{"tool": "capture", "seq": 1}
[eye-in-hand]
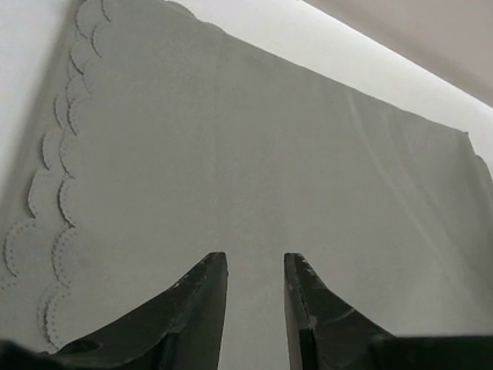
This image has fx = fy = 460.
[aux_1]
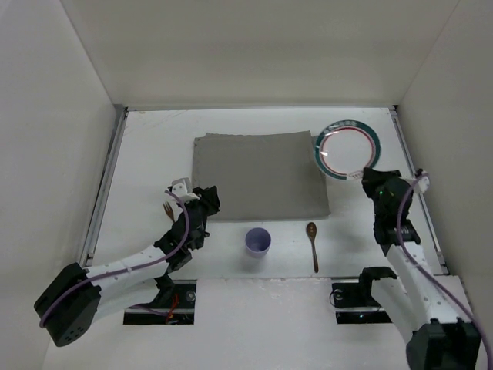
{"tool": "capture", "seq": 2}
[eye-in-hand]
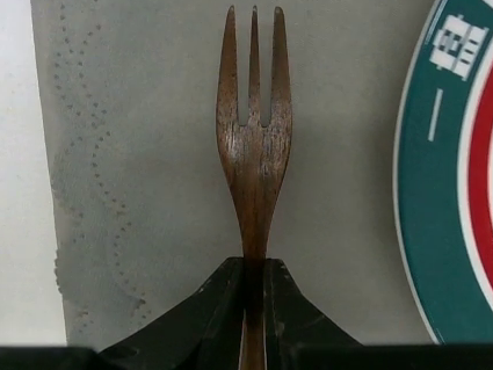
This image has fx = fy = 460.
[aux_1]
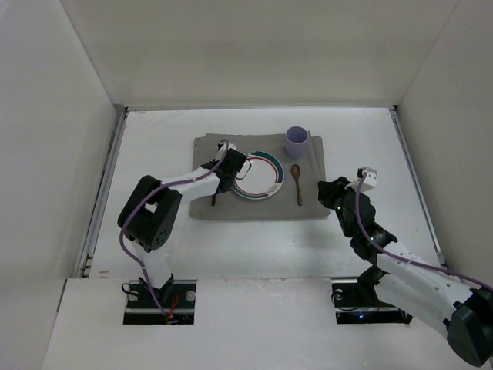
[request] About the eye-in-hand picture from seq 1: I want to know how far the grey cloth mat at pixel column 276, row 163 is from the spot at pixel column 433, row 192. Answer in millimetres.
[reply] The distance is about 192 mm.
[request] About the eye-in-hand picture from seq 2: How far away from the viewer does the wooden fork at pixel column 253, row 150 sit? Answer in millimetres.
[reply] Somewhere near 143 mm.
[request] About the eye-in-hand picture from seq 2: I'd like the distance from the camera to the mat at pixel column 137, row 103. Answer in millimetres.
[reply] Around 162 mm.
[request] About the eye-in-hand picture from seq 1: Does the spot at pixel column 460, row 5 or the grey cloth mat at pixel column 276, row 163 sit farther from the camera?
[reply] The spot at pixel column 460, row 5 is deeper.
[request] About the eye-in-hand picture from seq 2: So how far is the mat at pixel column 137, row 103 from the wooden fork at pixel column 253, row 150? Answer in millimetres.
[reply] It's about 47 mm.
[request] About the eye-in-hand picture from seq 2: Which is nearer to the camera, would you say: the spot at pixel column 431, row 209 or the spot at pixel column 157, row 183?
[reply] I'd say the spot at pixel column 431, row 209.
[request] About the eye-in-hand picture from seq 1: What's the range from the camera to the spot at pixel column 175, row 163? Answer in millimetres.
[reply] 327 mm.
